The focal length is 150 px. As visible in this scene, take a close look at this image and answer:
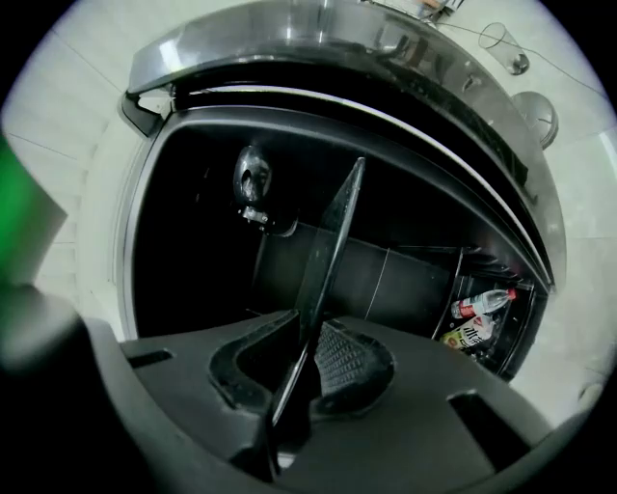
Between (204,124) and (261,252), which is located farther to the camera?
(261,252)

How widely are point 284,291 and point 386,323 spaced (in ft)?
0.985

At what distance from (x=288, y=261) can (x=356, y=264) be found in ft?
0.567

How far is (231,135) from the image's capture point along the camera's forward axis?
0.281 ft

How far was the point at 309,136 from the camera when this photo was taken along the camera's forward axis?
76 mm

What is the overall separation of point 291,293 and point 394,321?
1.016 feet

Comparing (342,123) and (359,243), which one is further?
(359,243)

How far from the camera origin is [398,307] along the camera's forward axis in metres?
0.355

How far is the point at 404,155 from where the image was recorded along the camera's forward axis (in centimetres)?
7.3

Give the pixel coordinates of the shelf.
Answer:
(333, 242)

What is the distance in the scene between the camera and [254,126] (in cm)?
7.5

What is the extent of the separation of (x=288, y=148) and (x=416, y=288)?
468 mm

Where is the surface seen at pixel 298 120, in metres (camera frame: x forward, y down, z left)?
(0.072, -0.074, 0.006)

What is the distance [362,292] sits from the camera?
1.173 feet

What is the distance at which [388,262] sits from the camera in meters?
0.357

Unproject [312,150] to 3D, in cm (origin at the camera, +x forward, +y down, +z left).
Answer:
(8.8, -6.2, -0.3)

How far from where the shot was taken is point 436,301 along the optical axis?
35.8 centimetres

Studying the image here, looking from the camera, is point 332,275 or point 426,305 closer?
point 332,275
